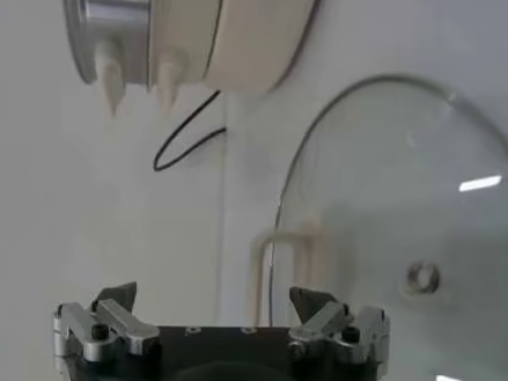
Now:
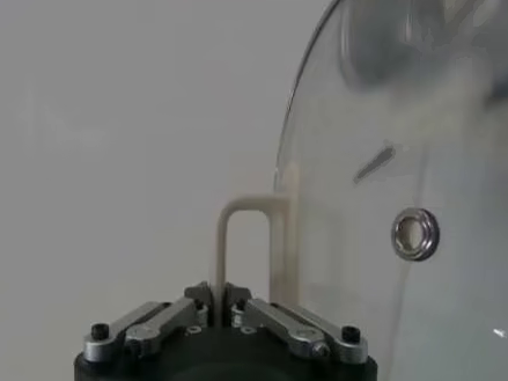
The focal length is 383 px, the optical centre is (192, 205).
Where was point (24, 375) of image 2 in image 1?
out of view
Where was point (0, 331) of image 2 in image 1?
out of view
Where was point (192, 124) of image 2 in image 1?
[27, 129]
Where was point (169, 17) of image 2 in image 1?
[1, 48]
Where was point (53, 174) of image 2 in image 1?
out of view
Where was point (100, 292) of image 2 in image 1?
out of view
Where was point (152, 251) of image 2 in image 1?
out of view
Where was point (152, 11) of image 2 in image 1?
out of view
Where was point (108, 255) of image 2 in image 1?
out of view
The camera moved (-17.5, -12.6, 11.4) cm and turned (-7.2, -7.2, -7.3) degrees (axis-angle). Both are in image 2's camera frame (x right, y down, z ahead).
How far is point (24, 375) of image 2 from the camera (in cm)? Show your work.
In image 1: out of view, so can't triangulate
Depth by eye ≈ 51.1 cm
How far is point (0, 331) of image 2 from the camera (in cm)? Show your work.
In image 1: out of view, so can't triangulate
Depth by eye ≈ 51.3 cm
